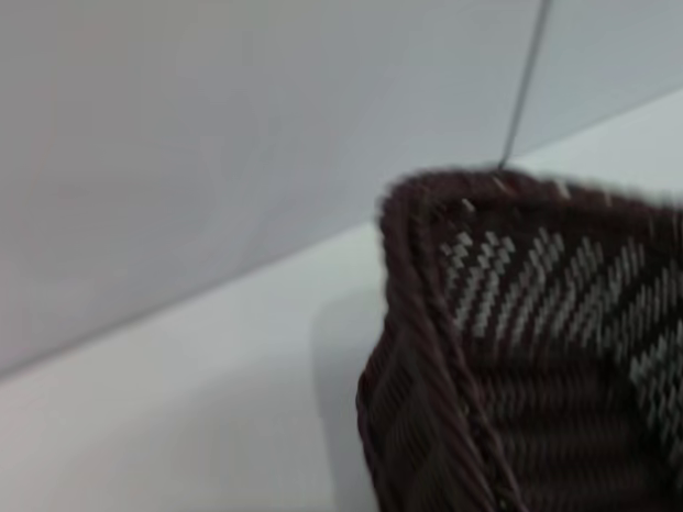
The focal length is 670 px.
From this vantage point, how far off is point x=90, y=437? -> About 38.6 centimeters.
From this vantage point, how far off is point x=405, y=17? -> About 35.5 centimeters.
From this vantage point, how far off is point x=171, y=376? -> About 41.0 centimeters.
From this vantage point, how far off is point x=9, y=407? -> About 39.4 centimeters.
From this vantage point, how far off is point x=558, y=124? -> About 51.1 centimeters.
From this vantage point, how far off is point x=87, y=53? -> About 28.1 centimeters.
